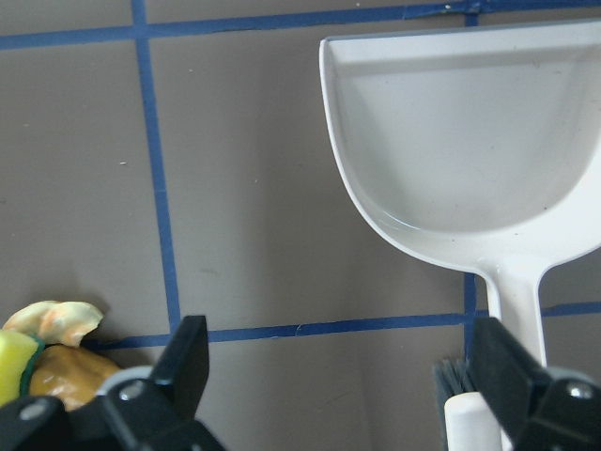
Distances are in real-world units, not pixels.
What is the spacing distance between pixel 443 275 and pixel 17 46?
372 mm

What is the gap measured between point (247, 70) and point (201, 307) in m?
0.19

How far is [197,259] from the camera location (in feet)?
1.12

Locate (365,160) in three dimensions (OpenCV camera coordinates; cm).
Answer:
(4.7, -5.0, 33.5)

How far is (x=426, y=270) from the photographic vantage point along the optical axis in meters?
0.34

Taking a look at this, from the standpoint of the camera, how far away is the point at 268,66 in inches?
12.96

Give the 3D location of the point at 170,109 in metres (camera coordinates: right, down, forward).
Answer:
(-0.102, -0.088, 0.332)

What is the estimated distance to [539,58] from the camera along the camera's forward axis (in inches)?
12.78

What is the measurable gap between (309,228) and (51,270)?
0.21 m

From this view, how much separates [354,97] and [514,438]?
266 millimetres

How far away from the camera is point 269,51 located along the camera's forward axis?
328 millimetres

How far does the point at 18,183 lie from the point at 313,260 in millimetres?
237

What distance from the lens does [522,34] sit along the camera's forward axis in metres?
0.32

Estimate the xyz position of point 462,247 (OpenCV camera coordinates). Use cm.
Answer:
(12.0, 1.8, 33.2)

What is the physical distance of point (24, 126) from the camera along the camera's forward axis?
33.2 centimetres

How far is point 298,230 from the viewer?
13.43 inches

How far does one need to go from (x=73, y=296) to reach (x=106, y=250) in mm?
46

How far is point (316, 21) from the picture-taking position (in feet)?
1.07

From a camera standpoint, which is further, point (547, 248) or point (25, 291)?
point (25, 291)
